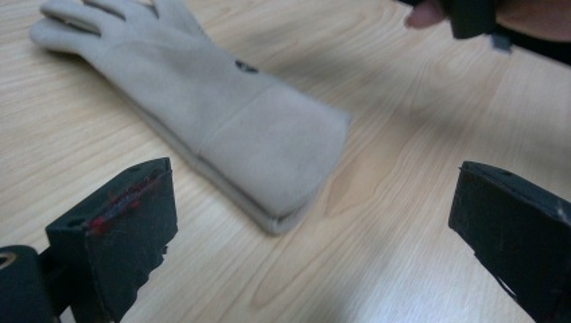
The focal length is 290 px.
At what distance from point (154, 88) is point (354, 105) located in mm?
142

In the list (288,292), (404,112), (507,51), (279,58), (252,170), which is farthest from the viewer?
(507,51)

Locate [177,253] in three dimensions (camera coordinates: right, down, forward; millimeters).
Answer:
(-49, 41, 131)

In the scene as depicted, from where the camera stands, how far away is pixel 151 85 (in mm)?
174

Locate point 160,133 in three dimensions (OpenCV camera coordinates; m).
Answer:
(-0.075, -0.017, 0.176)

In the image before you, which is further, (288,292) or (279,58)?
(279,58)

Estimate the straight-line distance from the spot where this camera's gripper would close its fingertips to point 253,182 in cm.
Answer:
4.4

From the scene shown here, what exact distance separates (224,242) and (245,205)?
23mm

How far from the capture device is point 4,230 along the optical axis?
127 mm

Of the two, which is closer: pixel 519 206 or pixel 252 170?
pixel 519 206

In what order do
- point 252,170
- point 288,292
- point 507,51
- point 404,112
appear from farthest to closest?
point 507,51 → point 404,112 → point 252,170 → point 288,292

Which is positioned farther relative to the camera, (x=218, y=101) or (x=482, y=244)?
(x=218, y=101)

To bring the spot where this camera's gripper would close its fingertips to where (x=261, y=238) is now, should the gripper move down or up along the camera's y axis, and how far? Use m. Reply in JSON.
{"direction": "down", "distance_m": 0.030}

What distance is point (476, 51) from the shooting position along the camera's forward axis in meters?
0.331

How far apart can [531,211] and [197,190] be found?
136mm

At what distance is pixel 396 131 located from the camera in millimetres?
213

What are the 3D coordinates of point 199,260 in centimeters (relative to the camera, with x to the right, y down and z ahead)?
(-3.8, 4.4, 13.0)

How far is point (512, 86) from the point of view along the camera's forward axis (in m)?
0.286

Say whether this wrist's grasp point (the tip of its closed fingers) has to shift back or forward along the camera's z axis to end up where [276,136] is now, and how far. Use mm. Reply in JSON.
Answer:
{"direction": "forward", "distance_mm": 44}

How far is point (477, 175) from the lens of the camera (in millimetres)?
79

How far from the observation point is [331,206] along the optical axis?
16.0cm

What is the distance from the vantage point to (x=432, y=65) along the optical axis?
0.293 m

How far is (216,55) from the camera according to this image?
0.570 feet

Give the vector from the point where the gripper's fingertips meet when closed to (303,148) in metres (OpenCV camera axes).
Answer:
(0.000, -0.014, 0.044)

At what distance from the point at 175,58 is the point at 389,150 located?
5.88 inches

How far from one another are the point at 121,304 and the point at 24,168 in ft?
0.439
